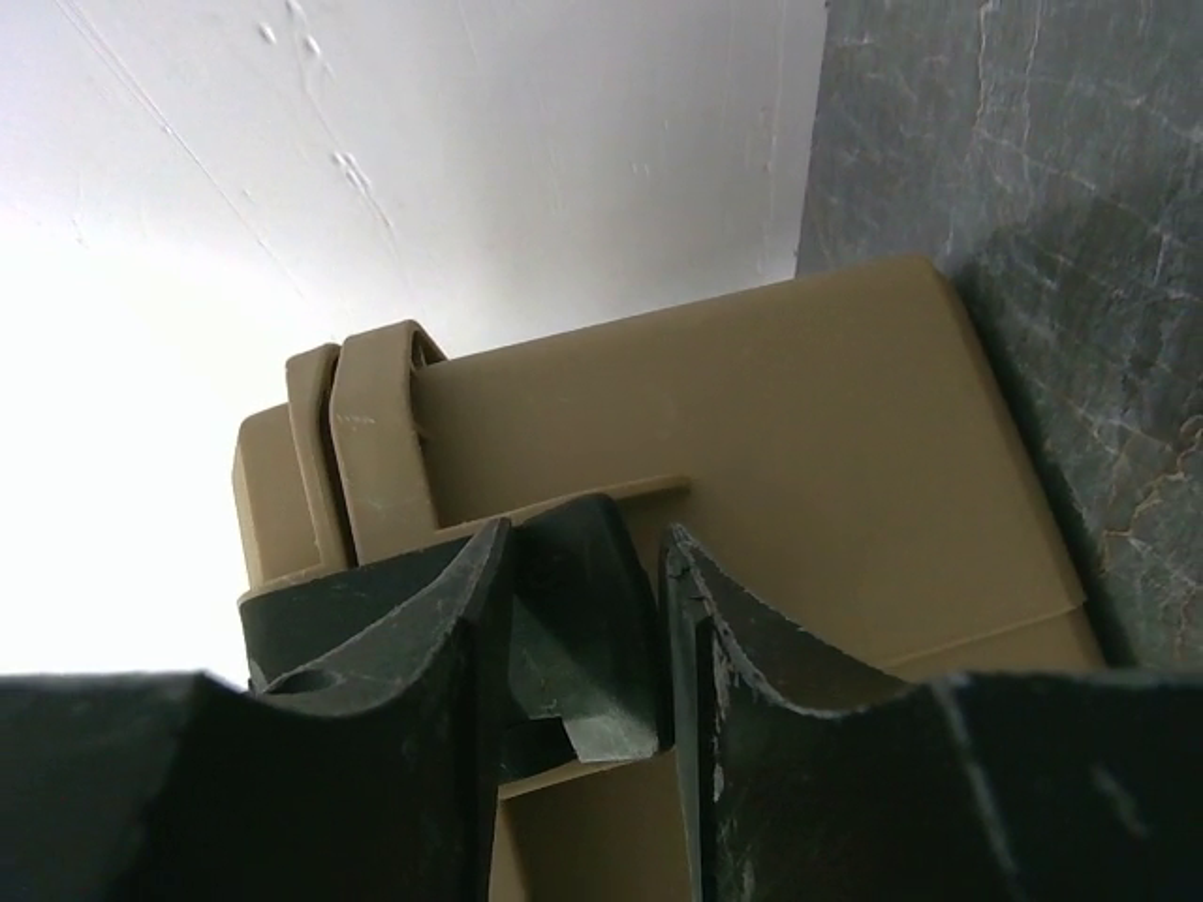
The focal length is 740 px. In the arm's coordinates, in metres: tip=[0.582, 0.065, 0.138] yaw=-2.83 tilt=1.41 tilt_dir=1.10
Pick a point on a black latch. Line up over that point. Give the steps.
Black latch: pixel (583, 658)
Going straight down, the gripper lands at: (587, 540)
Gap right in the picture ≈ 0.019 m
Gap up in the picture ≈ 0.012 m (measured in the arm's xy plane; from this camera angle, the point appears below the landing spot)
Picture right, in the arm's axes = (cos(yaw), sin(yaw)) = (cos(-2.83), sin(-2.83)) = (-0.952, -0.307)
Picture up, in the arm's axes = (-sin(yaw), cos(yaw)) = (0.307, -0.952)
Move = gap right × picture right + gap up × picture up = 0.019 × (-0.952, -0.307) + 0.012 × (0.307, -0.952) = (-0.014, -0.017) m
Goal = tip + move = (0.582, 0.065) + (-0.014, -0.017) = (0.568, 0.048) m
Distance to move = √((-0.014)² + (-0.017)²) = 0.022 m
Lined up already (within 0.02 m)? 0.022 ≥ 0.02, so no
